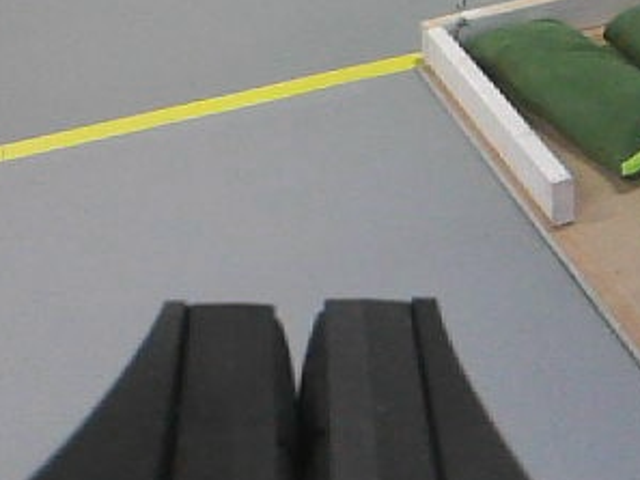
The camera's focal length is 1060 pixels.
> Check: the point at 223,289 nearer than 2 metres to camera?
Yes.
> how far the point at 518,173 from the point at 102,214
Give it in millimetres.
641 millimetres.
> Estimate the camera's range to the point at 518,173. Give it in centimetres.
158.2 centimetres.
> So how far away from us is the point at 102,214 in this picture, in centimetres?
166.8 centimetres.
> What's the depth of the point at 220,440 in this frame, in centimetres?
10.7 centimetres.
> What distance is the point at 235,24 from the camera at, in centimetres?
213.4 centimetres.
